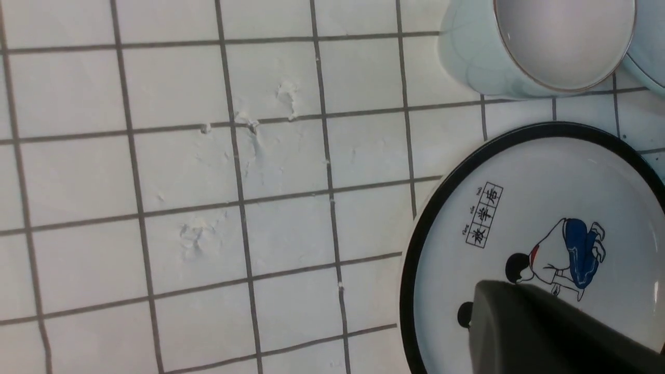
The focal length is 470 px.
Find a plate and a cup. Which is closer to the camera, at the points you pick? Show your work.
Plate: pixel (541, 217), depth ≈ 28.0 cm
Cup: pixel (492, 35), depth ≈ 18.9 cm
Depths: 18.9 < 28.0
Answer: cup
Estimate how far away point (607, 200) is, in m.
0.287
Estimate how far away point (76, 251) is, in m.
0.219
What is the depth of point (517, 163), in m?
0.268
